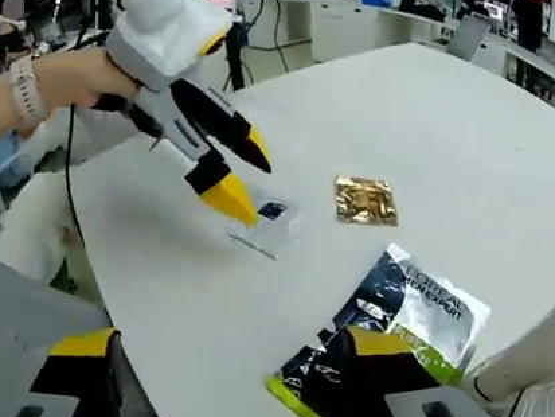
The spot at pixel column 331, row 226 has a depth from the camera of 10.4 inches.
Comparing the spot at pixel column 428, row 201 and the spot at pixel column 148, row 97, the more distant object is the spot at pixel column 428, row 201.
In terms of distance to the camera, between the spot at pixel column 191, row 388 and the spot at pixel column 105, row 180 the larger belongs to the spot at pixel column 105, row 180.
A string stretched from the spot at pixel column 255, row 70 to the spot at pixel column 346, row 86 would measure 97.4 inches.
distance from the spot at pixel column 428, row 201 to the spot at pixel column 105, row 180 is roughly 15.9 inches
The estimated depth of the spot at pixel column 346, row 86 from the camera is 20.0 inches.
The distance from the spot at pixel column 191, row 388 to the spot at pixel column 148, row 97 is 8.1 inches.
